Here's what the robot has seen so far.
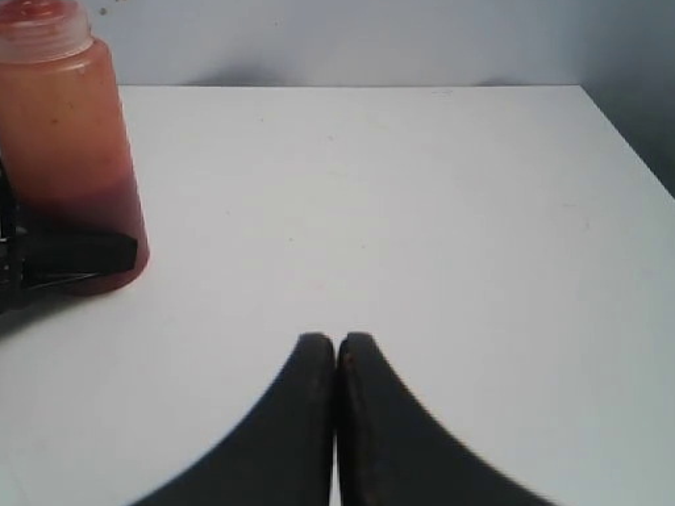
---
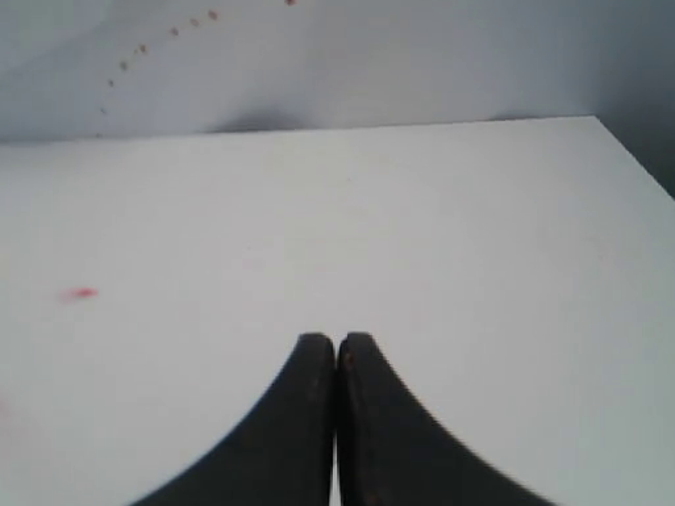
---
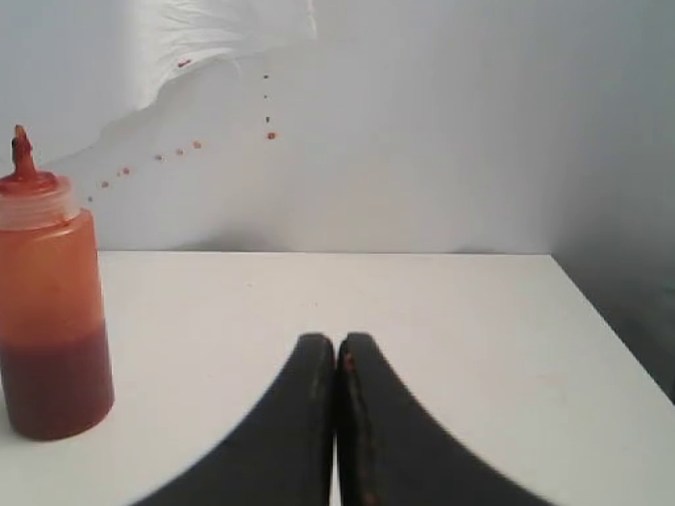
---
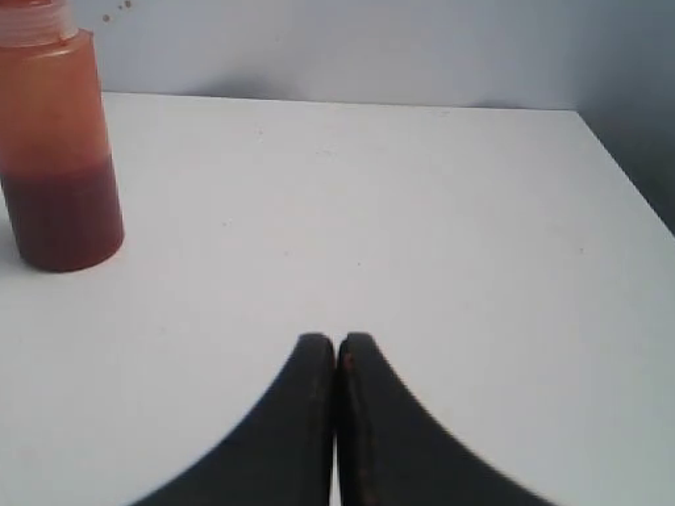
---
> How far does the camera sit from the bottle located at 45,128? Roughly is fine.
about 382 mm
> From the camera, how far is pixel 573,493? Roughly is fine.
about 311 mm
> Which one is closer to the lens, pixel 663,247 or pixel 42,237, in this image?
pixel 42,237
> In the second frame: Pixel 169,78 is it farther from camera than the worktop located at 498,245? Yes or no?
yes
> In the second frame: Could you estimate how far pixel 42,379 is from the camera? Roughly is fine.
about 411 mm
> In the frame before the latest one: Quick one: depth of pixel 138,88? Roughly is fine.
about 597 mm
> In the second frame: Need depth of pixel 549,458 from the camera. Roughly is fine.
about 335 mm
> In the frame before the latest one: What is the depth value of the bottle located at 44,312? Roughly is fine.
about 409 mm
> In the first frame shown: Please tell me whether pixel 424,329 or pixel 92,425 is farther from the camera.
pixel 424,329
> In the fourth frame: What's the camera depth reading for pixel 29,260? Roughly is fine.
about 441 mm
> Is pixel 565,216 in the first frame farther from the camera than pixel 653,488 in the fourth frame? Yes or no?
yes
